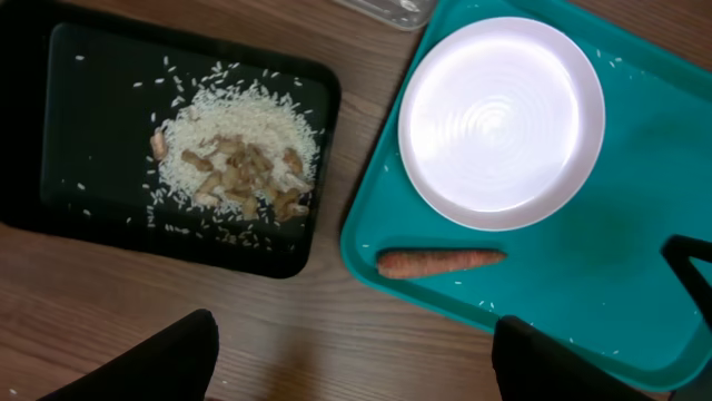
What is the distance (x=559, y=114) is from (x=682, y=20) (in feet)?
0.47

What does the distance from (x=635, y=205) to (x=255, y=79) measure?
39.0 centimetres

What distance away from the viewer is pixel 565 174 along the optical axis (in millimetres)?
339

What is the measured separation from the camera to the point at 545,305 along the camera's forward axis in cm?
37.7

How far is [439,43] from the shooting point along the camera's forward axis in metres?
0.31

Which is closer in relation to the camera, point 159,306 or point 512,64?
point 512,64

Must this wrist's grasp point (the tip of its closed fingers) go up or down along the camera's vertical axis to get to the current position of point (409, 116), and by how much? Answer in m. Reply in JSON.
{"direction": "up", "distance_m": 0.110}

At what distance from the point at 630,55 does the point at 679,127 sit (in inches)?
3.56

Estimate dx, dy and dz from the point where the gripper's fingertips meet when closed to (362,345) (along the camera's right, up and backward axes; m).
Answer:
(0.006, -0.117, -0.283)

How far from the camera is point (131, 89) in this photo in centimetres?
31.9

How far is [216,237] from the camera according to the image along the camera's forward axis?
346 millimetres

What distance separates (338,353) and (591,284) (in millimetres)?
274

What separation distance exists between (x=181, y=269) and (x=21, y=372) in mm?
203

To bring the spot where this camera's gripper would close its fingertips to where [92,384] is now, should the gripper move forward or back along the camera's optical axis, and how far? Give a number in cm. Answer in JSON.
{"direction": "back", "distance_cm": 3.8}

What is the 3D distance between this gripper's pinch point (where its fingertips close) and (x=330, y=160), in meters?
0.26

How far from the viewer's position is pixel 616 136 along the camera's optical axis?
0.35 m

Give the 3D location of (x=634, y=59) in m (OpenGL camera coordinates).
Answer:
(0.256, 0.131, -0.330)

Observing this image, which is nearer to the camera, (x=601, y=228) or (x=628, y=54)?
(x=628, y=54)

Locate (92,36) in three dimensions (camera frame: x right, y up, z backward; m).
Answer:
(-0.230, 0.143, -0.311)

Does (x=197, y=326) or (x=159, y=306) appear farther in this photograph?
(x=159, y=306)

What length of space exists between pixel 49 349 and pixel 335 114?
1.231ft

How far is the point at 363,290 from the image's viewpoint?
36.6cm

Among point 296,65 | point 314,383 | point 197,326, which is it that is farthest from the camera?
point 314,383

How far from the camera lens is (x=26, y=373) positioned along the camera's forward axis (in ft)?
1.21

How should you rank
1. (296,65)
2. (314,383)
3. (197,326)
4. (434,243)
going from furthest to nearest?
(314,383)
(434,243)
(296,65)
(197,326)

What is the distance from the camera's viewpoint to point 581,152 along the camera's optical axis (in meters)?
0.33

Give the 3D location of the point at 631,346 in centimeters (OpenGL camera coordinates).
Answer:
(29.9, -15.8, -39.0)
